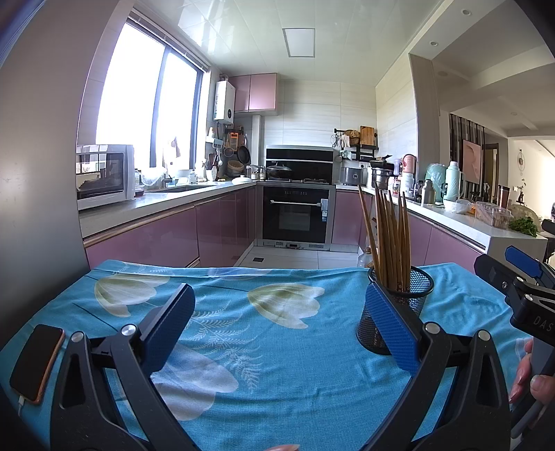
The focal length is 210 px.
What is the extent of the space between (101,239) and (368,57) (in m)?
2.656

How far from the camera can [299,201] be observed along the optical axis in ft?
7.912

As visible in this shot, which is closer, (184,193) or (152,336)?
(152,336)

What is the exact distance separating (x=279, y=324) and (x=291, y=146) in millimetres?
2695

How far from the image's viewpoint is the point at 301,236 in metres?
2.521

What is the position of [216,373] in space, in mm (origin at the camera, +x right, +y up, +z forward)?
(-70, -166, 187)

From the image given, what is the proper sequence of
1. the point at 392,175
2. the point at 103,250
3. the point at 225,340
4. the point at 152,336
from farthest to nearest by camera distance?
the point at 392,175 > the point at 103,250 > the point at 225,340 > the point at 152,336

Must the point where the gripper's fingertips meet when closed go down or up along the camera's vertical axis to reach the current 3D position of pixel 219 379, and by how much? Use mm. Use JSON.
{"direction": "down", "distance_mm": 133}

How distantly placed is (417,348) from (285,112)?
309.3cm

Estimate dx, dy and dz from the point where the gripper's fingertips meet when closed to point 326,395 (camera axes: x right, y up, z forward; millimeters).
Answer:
(48, -142, 33)

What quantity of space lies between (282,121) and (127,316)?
2.961 m

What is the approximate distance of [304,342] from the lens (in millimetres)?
247

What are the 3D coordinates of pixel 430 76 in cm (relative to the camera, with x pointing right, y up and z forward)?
(144.6, 140.8, 126.9)

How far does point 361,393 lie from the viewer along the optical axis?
0.159 metres

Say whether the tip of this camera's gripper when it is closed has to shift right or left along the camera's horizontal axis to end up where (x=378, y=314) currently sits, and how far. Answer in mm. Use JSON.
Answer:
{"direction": "right", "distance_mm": 50}

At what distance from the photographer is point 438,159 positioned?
4.785 feet

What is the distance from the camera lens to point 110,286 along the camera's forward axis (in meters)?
0.305

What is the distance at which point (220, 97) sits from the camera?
7.194 feet

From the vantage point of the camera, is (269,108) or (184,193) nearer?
(184,193)

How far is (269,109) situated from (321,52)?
1.020 meters

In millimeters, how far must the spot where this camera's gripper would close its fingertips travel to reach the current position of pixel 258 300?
228

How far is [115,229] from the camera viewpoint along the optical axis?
55.1 centimetres

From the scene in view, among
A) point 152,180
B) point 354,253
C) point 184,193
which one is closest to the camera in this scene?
point 184,193

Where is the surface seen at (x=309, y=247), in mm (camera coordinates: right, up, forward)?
(355, -284, 2535)

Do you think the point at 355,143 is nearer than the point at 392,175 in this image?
No

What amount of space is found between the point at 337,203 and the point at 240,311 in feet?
7.208

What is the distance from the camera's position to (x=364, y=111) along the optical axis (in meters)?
2.549
